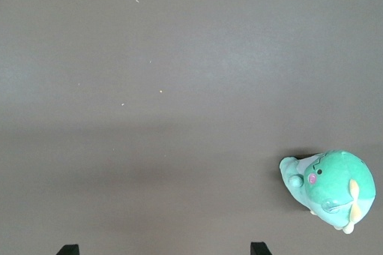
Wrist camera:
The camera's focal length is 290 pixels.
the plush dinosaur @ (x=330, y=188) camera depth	445 mm
